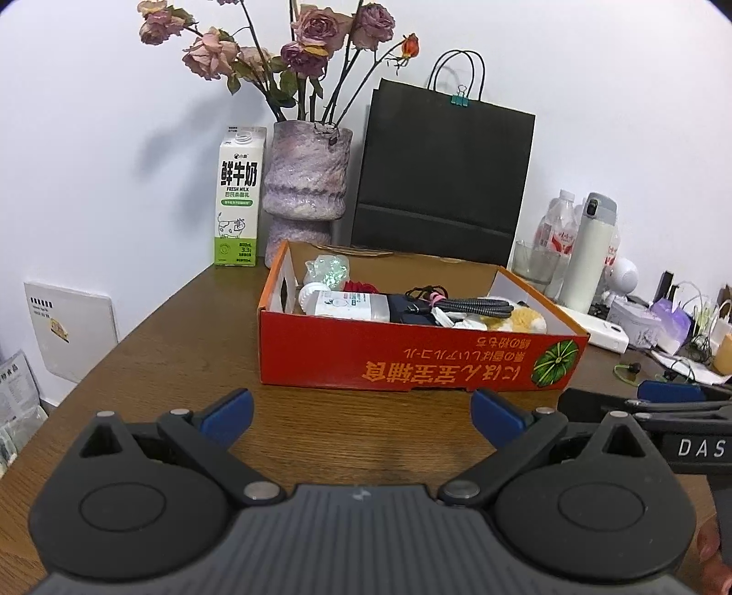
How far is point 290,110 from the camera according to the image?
0.49 meters

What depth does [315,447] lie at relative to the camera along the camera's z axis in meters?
0.23

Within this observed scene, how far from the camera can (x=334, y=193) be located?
494mm

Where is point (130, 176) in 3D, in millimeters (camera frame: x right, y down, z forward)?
(-501, -281, 572)

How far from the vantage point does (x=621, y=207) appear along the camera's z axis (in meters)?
0.58

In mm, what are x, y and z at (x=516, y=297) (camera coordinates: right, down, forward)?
(219, -13, 452)

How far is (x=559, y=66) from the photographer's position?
47.0cm

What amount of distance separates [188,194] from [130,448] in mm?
657

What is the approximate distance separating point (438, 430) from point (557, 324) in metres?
0.21

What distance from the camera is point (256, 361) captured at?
0.31 meters

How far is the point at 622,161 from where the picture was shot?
53.8cm

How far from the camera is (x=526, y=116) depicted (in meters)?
0.42

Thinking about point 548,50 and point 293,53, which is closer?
point 293,53

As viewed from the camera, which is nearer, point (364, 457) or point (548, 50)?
point (364, 457)

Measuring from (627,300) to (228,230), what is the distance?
862mm

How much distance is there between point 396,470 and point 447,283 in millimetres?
341

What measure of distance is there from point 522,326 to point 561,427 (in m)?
0.29

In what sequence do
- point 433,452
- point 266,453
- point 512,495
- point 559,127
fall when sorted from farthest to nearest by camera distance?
1. point 559,127
2. point 433,452
3. point 266,453
4. point 512,495

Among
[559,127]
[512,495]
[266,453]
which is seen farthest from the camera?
[559,127]

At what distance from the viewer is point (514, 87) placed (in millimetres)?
501

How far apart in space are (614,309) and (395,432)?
0.50m

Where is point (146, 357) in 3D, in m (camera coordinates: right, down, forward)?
(-0.211, 0.050, 0.282)

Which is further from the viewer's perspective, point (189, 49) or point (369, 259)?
point (369, 259)
